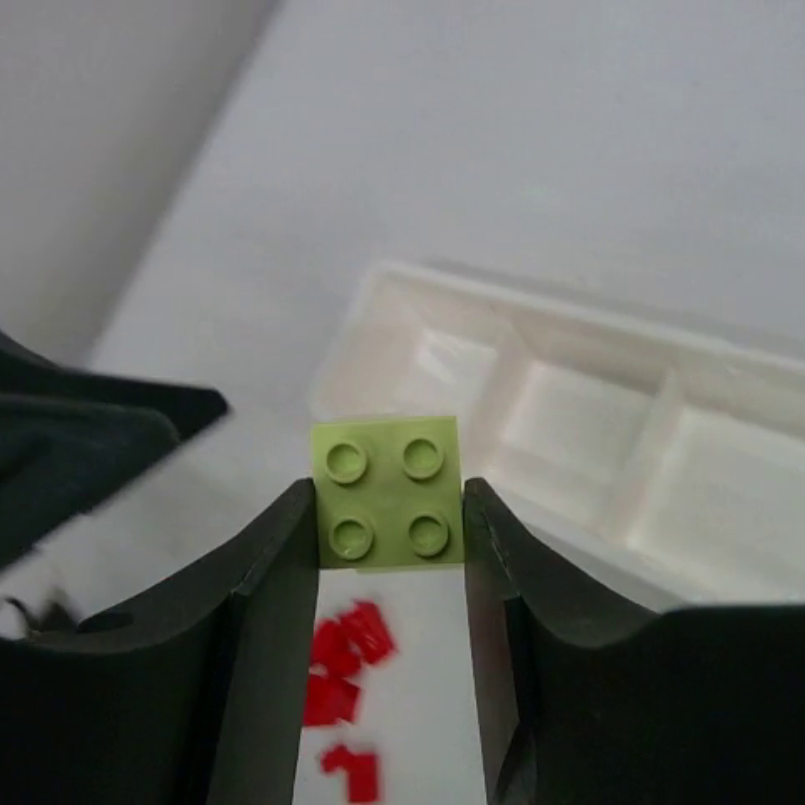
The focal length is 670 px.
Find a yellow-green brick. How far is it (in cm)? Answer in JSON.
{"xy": [388, 488], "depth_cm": 14.2}
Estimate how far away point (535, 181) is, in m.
0.413
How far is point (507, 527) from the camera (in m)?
0.109
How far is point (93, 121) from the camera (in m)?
0.637
